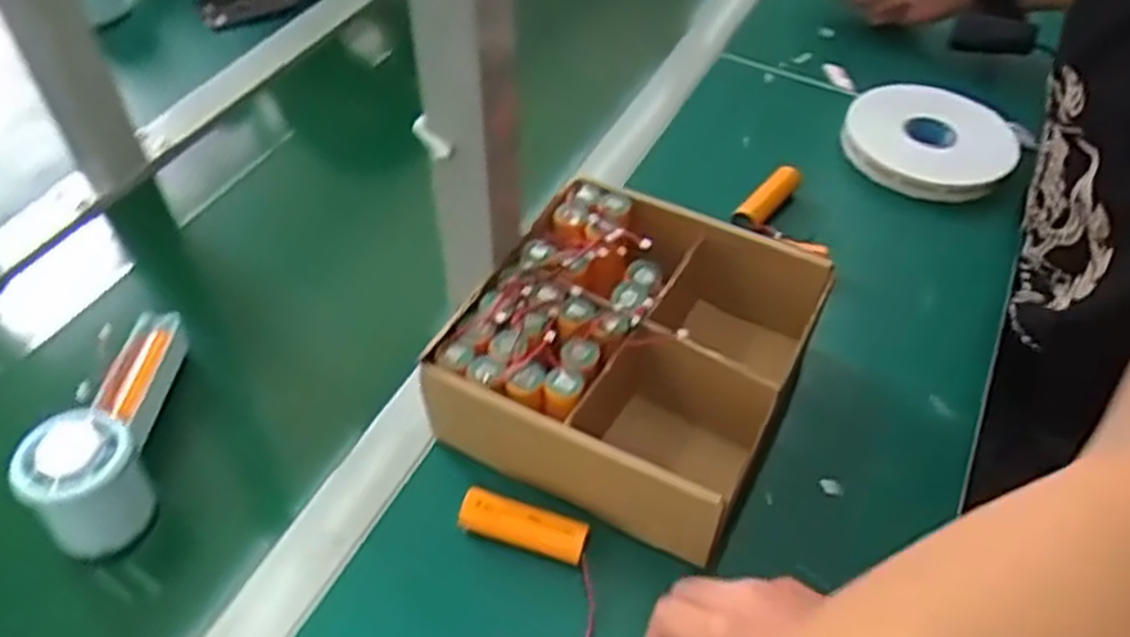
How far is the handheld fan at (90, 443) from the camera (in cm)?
49.7
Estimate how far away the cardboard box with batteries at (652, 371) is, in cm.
52.1
